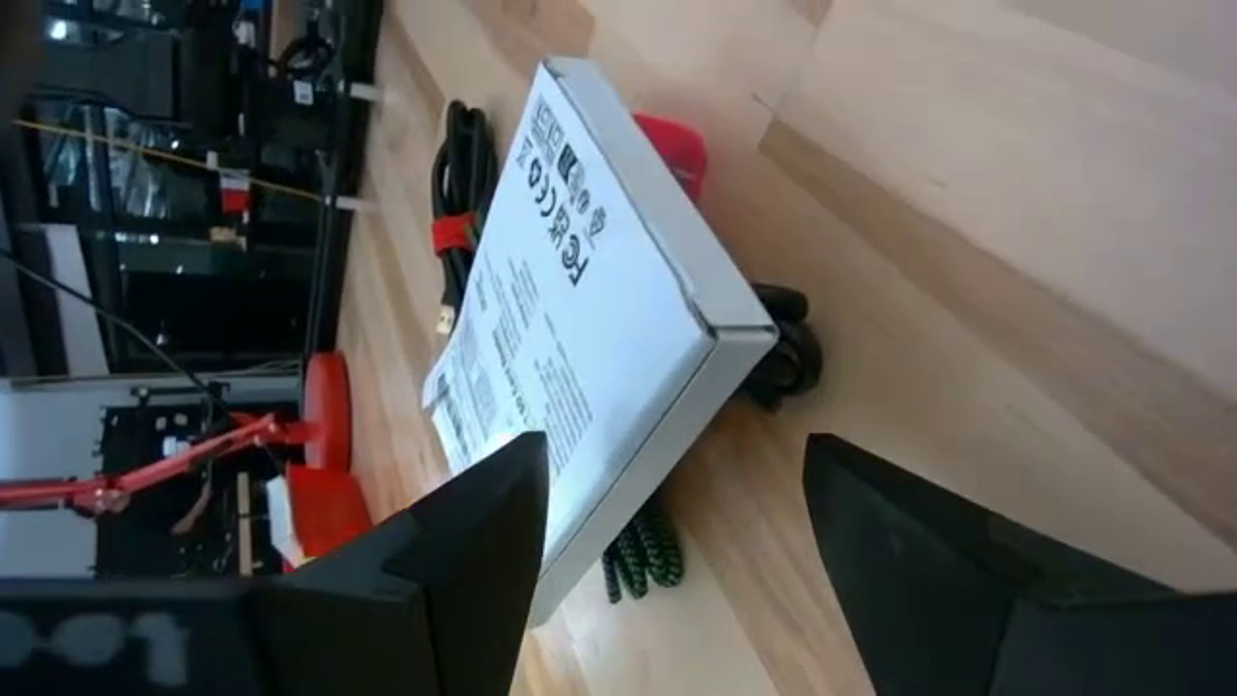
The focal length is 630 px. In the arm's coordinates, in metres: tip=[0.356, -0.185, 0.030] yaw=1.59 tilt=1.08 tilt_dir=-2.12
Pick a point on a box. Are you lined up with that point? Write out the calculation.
Box: pixel (615, 331)
Spot straight below the gripper: (680, 463)
Offset right in the picture ≈ -0.005 m
Offset up in the picture ≈ 0.023 m
Picture right, in the arm's axes = (cos(yaw), sin(yaw)) = (cos(1.59), sin(1.59)) = (-0.019, 1.000)
Picture up, in the arm's axes = (-sin(yaw), cos(yaw)) = (-1.000, -0.019)
Move = offset right × picture right + offset up × picture up = -0.005 × (-0.019, 1.000) + 0.023 × (-1.000, -0.019) = (-0.023, -0.005) m
Goal = tip + move = (0.356, -0.185) + (-0.023, -0.005) = (0.333, -0.190) m
Length of the move = √((-0.023)² + (-0.005)²) = 0.024 m
Lined up (within 0.02 m)? 0.024 ≥ 0.02, so no
